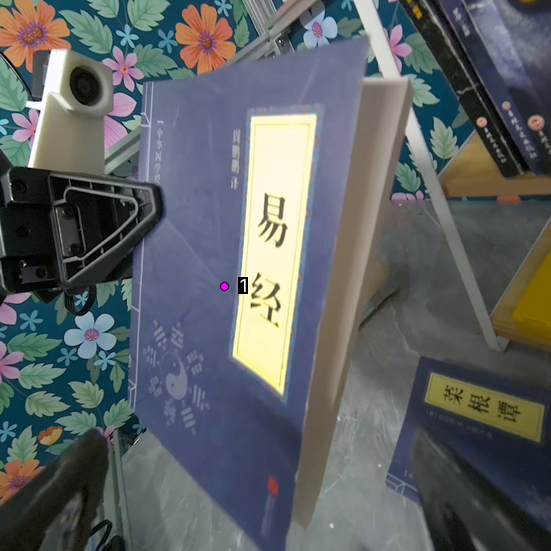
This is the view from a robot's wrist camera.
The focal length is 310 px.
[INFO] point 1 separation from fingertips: 6.3 cm.
